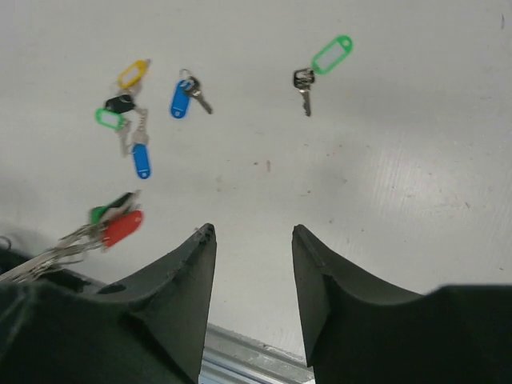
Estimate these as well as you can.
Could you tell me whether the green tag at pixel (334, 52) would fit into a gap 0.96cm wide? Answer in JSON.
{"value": false}
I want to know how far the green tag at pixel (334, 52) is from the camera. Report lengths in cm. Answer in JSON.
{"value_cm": 33.6}
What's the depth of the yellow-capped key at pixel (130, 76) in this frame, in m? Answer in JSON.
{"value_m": 0.409}
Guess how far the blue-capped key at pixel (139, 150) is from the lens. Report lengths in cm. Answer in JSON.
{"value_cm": 42.2}
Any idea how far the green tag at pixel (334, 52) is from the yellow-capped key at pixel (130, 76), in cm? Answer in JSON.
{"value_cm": 26.2}
